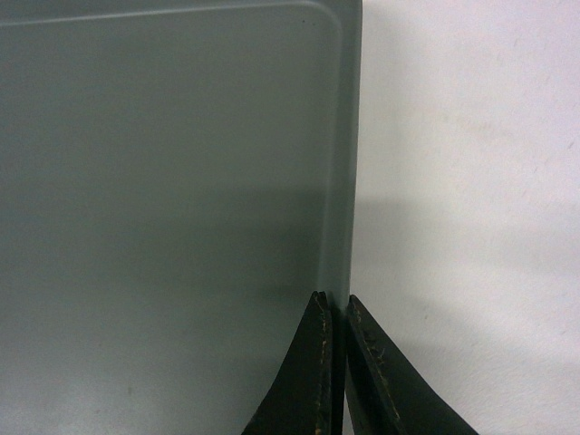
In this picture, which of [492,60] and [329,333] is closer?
[329,333]

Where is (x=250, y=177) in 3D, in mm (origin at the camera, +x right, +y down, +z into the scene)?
(-17, -17, 130)

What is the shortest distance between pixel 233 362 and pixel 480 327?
3.11 inches

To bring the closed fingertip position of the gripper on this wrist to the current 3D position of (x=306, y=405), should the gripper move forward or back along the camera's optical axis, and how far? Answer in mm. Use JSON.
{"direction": "back", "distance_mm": 38}

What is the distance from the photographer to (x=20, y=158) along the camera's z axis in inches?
5.93

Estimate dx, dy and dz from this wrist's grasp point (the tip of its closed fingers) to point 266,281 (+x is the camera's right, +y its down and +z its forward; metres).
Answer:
(-0.018, -0.005, 0.013)

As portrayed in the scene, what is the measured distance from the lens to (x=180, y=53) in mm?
162

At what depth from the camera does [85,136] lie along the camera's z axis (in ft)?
0.492

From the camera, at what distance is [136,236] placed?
12.5cm

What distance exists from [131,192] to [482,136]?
0.459ft

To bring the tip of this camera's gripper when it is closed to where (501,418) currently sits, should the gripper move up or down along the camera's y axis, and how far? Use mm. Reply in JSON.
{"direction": "down", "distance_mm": 34}

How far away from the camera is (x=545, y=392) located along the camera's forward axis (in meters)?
0.108

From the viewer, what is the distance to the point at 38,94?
0.548ft

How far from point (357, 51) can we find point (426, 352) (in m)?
0.121

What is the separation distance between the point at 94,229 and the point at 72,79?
0.087 m

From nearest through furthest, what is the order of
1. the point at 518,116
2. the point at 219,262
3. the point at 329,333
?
the point at 329,333 → the point at 219,262 → the point at 518,116

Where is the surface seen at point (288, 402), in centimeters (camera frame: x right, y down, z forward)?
(-0.1, 3.1, 6.4)

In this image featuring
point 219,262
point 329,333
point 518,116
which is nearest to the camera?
point 329,333

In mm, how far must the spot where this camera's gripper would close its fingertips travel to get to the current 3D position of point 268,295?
21

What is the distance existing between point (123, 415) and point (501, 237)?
135mm

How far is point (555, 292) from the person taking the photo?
4.72 inches

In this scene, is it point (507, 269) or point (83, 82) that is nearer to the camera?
point (507, 269)

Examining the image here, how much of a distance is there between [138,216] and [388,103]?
11.2 cm

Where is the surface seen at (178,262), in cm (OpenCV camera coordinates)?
(-3.9, 1.2, 11.9)

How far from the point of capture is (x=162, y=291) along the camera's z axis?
11.5 cm

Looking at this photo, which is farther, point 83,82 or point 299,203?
point 83,82

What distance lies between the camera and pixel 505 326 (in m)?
0.117
